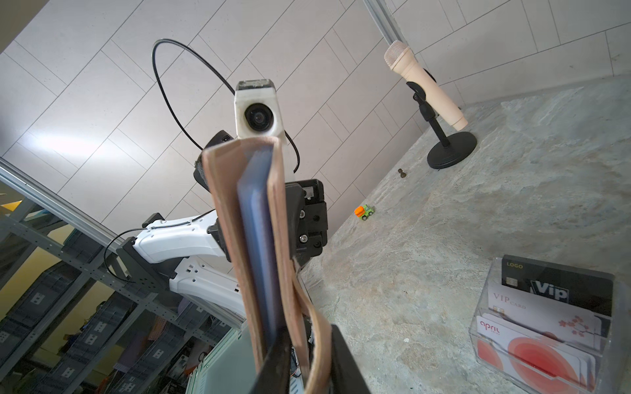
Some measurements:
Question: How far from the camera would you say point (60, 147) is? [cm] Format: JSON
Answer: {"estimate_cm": 62.0}

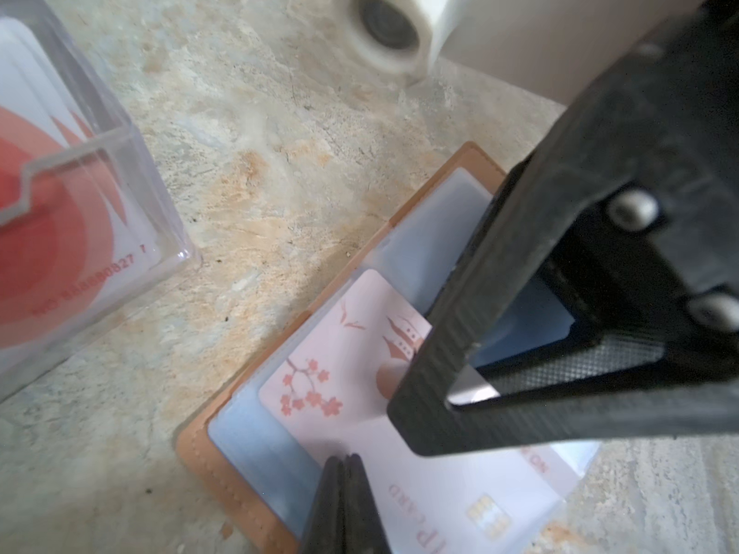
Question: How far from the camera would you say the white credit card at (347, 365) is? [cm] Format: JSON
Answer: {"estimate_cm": 10.1}

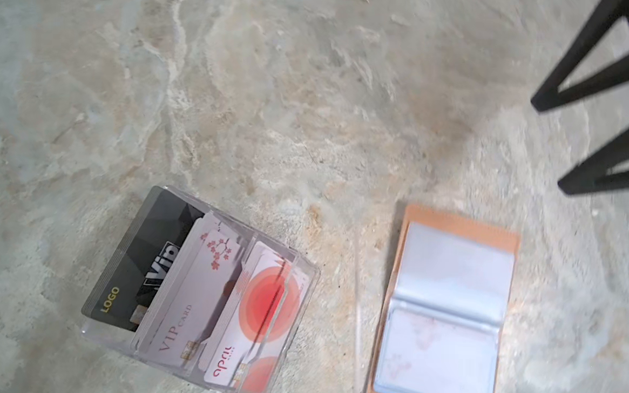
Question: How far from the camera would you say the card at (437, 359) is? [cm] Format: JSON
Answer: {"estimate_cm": 27.3}

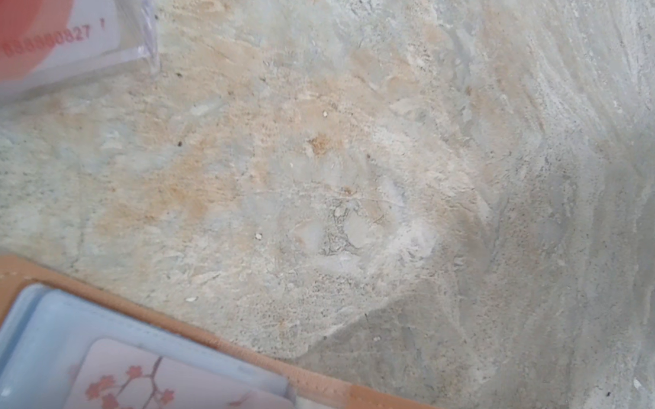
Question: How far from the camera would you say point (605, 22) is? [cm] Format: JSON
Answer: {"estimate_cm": 28.9}

